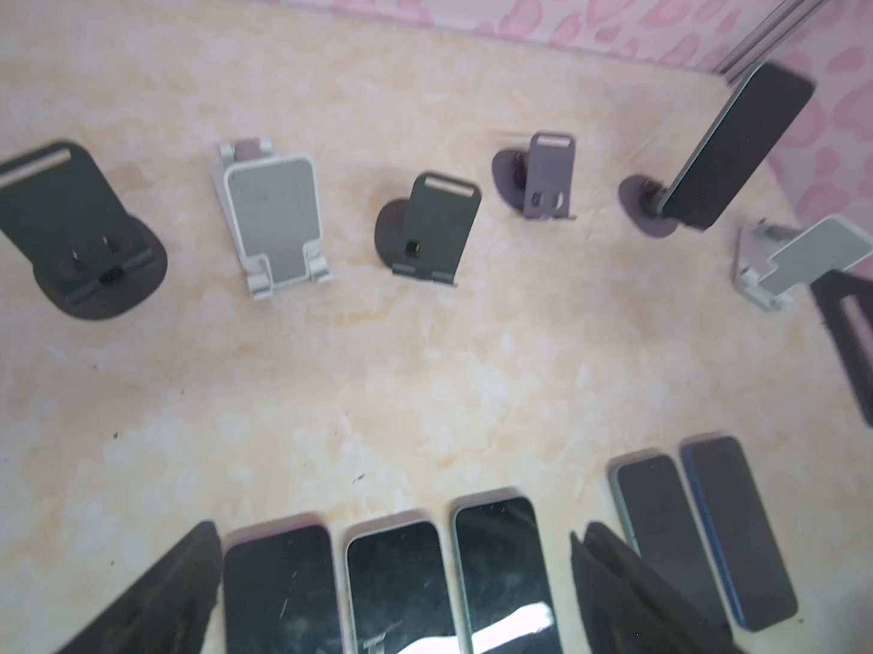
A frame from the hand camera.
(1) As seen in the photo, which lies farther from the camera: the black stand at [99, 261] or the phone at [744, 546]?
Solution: the phone
